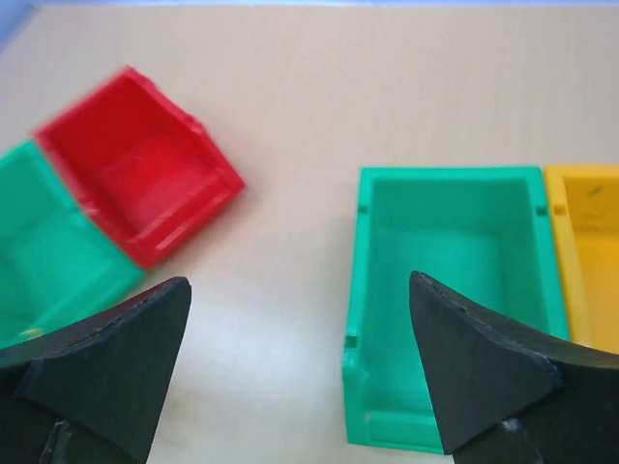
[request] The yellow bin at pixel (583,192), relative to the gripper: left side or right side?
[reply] Right
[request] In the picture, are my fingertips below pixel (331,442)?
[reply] No
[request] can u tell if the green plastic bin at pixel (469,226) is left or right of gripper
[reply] Right
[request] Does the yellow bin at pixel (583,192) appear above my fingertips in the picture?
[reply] Yes
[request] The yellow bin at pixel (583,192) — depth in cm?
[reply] 25.2 centimetres
